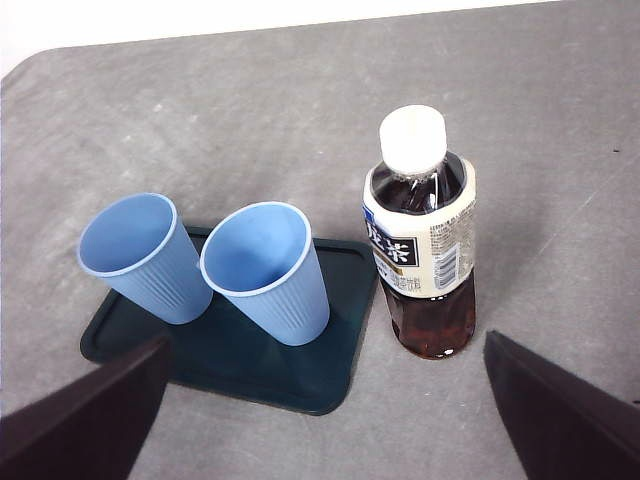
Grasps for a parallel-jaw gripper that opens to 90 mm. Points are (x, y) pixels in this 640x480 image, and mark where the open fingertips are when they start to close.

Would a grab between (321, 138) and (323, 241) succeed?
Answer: No

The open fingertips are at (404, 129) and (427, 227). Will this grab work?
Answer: Yes

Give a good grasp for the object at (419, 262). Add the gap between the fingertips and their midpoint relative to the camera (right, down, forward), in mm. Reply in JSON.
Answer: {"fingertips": [[370, 139], [483, 202]], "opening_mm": 77, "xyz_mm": [49, -37, 235]}

